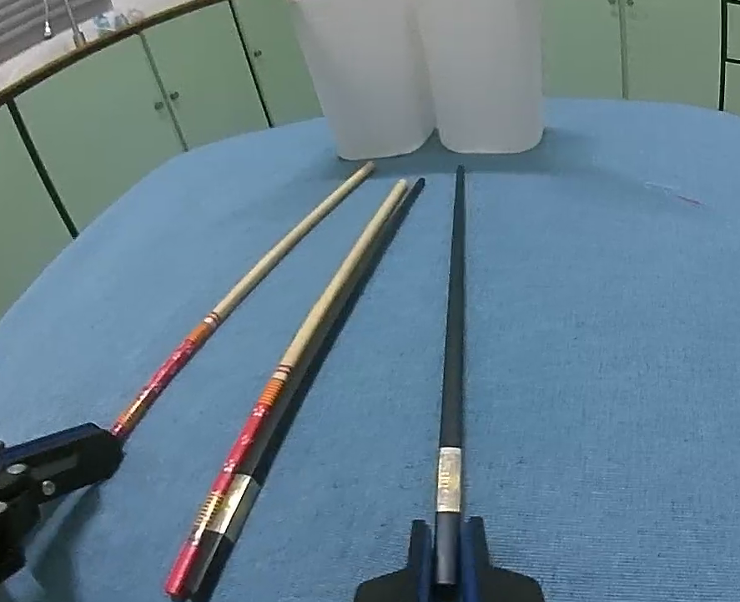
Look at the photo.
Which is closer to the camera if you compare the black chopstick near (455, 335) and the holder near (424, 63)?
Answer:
black chopstick
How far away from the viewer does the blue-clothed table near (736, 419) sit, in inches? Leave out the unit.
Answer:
4.7
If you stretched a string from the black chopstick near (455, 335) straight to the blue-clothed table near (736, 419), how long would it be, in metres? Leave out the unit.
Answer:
0.096
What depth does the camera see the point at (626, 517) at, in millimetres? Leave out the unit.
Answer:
107
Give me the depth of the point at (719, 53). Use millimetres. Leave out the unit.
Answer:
1350
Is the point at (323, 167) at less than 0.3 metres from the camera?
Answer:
no
